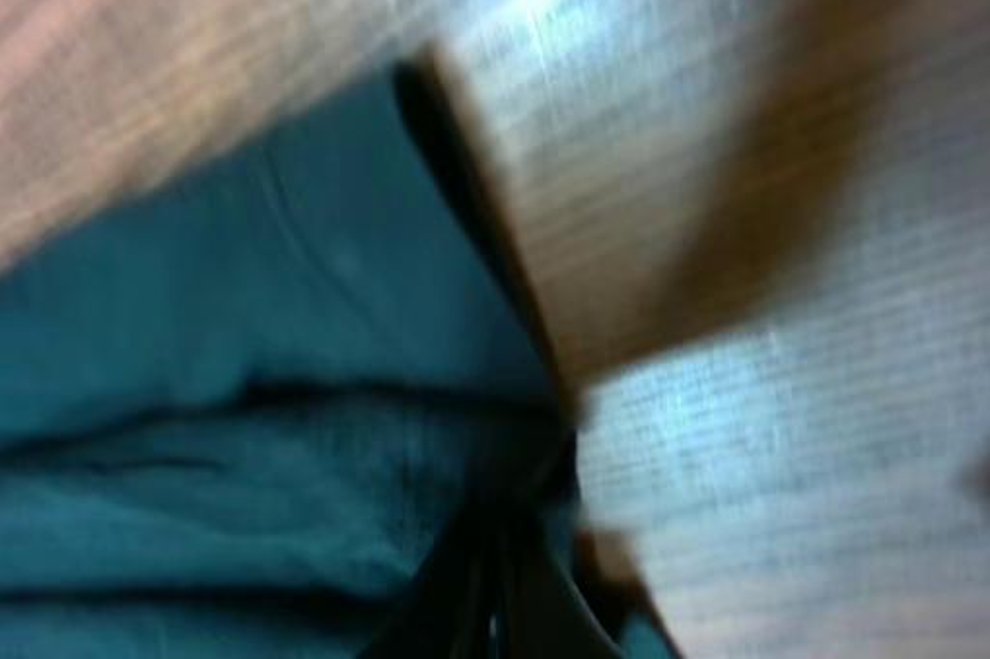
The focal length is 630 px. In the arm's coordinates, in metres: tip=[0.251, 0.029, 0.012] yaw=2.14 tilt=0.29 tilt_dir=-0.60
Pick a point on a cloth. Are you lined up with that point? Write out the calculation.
Cloth: at (205, 416)
Going straight down, the gripper lands at: (515, 463)
Gap right in the image ~ -0.065 m
Gap up in the image ~ -0.006 m, ignoring height (the point only appears above the landing spot because of the viewpoint)
Image right, in the arm's axes = (cos(yaw), sin(yaw)) = (cos(2.14), sin(2.14)) = (-0.539, 0.842)
Image up, in the arm's axes = (-sin(yaw), cos(yaw)) = (-0.842, -0.539)
Move = gap right * image right + gap up * image up = -0.065 * (-0.539, 0.842) + (-0.006) * (-0.842, -0.539) = (0.040, -0.051) m
Goal = tip + move = (0.251, 0.029) + (0.040, -0.051) = (0.291, -0.022) m
Distance to move = sqrt(0.040**2 + (-0.051)**2) = 0.065 m
Lined up (within 0.02 m)? 0.065 >= 0.02, so no
